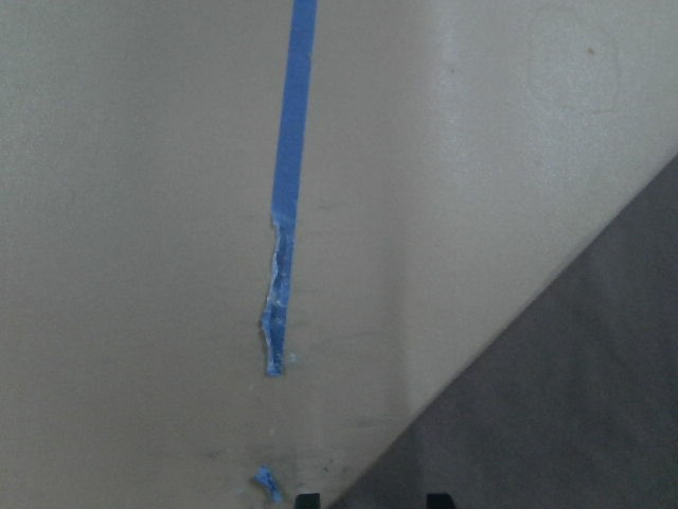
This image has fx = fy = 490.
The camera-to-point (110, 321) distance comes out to 17.7 cm.
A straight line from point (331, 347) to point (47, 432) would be 10.2 cm long.
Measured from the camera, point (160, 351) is 17.5 cm away.
